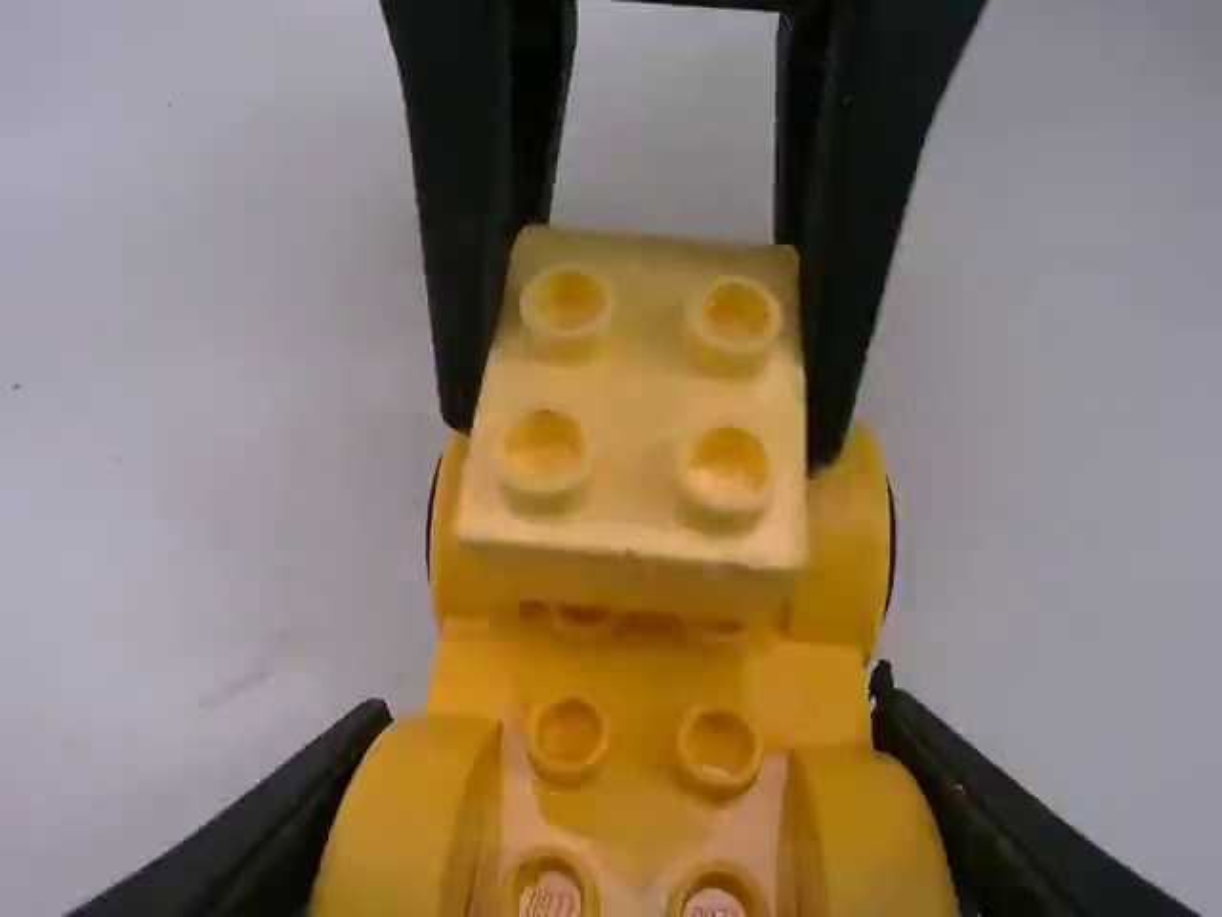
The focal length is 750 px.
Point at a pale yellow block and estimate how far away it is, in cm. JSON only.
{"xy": [596, 501], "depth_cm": 7.1}
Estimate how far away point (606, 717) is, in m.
0.081
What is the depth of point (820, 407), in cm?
8.0
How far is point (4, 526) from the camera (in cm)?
12.5
